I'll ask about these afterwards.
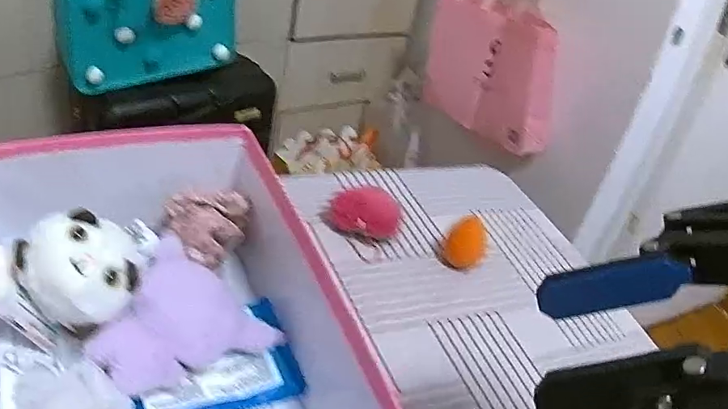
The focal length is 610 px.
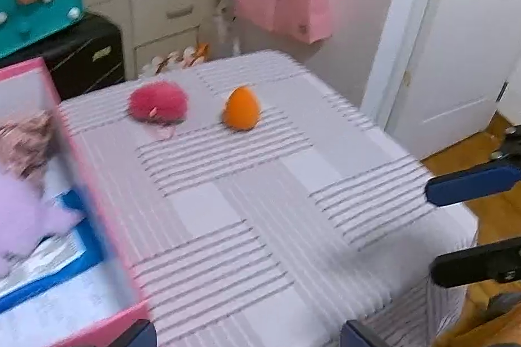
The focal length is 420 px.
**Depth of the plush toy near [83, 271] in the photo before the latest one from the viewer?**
Around 33.0 centimetres.

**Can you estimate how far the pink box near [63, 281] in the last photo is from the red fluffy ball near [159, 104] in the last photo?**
22.1 centimetres or so.

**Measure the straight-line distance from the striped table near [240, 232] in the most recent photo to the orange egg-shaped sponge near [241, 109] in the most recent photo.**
About 14.9 centimetres apart.

